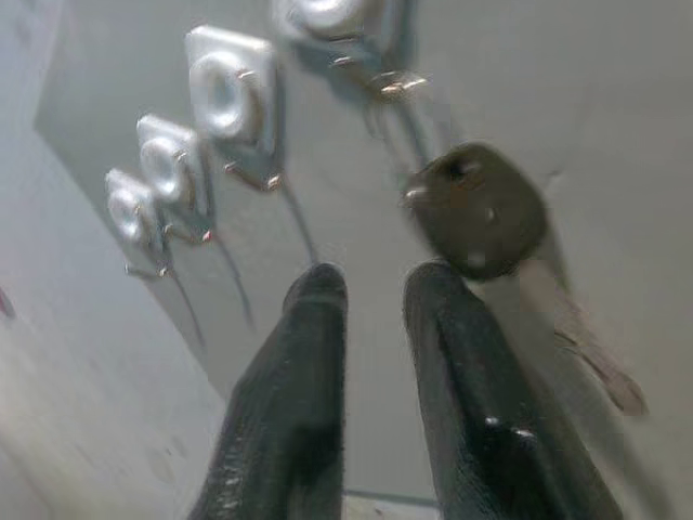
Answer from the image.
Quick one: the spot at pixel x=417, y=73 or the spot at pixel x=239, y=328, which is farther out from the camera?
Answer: The spot at pixel x=239, y=328
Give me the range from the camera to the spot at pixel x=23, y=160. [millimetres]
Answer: Roughly 315 mm
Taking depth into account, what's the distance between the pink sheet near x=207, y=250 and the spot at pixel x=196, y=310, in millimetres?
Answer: Not in frame
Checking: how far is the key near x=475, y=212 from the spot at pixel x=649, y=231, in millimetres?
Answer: Roughly 41 mm
